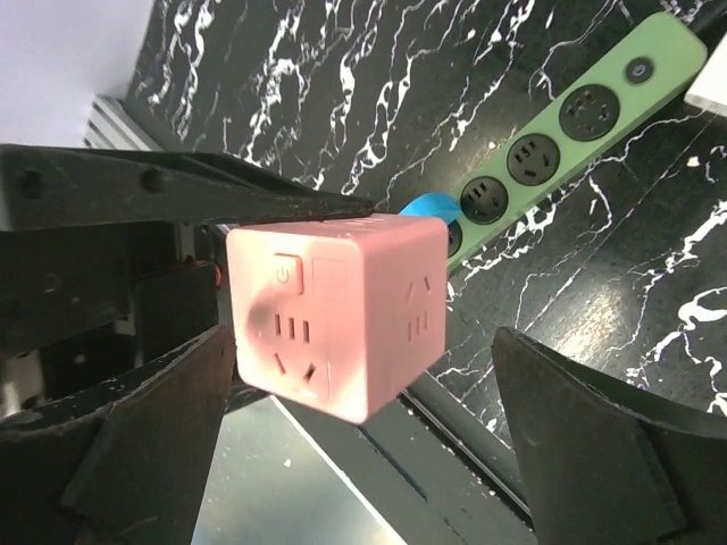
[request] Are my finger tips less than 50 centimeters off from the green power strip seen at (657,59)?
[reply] Yes
